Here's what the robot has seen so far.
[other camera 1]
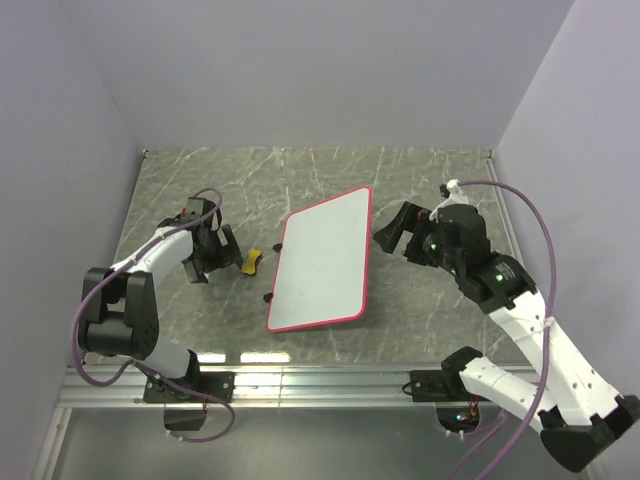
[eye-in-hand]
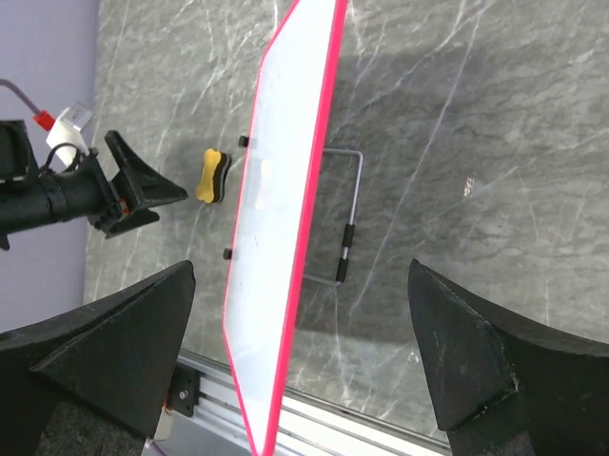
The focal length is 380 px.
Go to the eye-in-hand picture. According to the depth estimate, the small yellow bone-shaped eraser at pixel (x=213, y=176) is 51.9 cm from the camera.
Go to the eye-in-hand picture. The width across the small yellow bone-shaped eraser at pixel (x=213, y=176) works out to 3.4 cm.
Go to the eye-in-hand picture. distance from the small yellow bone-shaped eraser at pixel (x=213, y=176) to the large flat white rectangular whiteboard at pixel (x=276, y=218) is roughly 27.2 cm
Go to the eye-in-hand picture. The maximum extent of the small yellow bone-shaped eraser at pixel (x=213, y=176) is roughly 7.6 cm.
